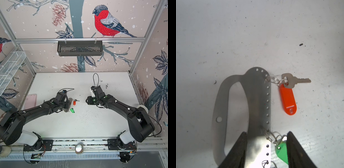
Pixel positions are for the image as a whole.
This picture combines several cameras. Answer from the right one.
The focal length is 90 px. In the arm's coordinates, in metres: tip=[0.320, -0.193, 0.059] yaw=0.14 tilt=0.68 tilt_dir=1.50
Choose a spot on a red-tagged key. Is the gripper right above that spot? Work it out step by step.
Red-tagged key: at (288, 100)
Spot straight below the gripper: (259, 124)
Gap right in the image: about 0.046 m
Gap up in the image: about 0.034 m
Image right, in the arm's axes = (cos(yaw), sin(yaw)) = (cos(0.14), sin(0.14)) = (0.990, 0.140)
Image up, in the arm's axes = (-sin(yaw), cos(yaw)) = (-0.140, 0.990)
Move = gap right * image right + gap up * image up = 0.046 * (0.990, 0.140) + 0.034 * (-0.140, 0.990) = (0.041, 0.040) m
Target = tip + move = (0.320, -0.193) + (0.041, 0.040) = (0.361, -0.153) m
Distance to move = sqrt(0.041^2 + 0.040^2) = 0.057 m
Lined up (within 0.02 m)? 0.057 >= 0.02, so no
